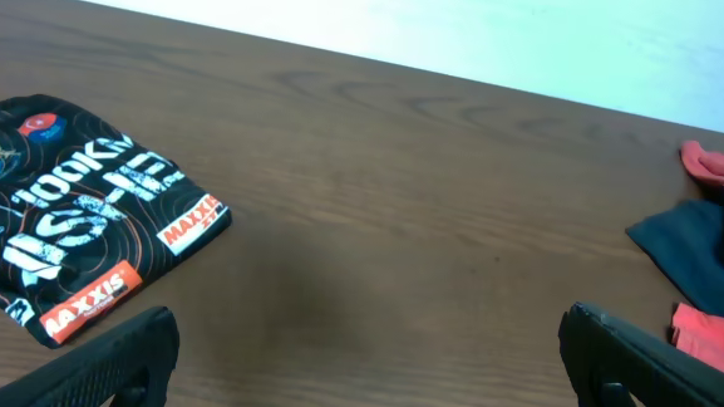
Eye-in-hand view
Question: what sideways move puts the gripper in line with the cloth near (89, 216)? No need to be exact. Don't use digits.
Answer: left: two hundred forty-two millimetres

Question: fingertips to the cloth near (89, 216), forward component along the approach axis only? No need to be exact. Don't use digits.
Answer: two hundred twenty-eight millimetres

